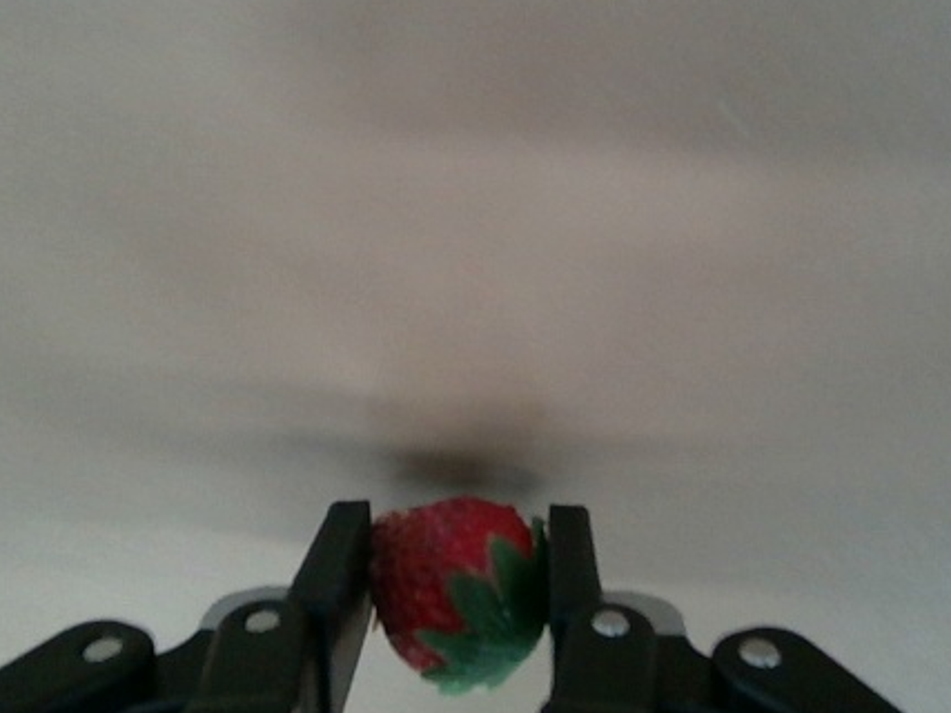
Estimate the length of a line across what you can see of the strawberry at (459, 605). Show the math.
True size ≈ 3.0 cm
Endpoints: (453, 500), (465, 689)
Size in pixels = √((465 − 453)² + (689 − 500)²) = 189 px
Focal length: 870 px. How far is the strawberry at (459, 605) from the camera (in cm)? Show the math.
Depth = focal length × true size / size in pixels = 870 × 3.0 / 189 = 13.8 cm
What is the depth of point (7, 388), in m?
0.159
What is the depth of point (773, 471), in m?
0.160
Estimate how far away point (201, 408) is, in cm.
15.9
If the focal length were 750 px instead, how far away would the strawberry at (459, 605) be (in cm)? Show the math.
Depth = focal length × true size / size in pixels = 750 × 3.0 / 189 = 11.9 cm
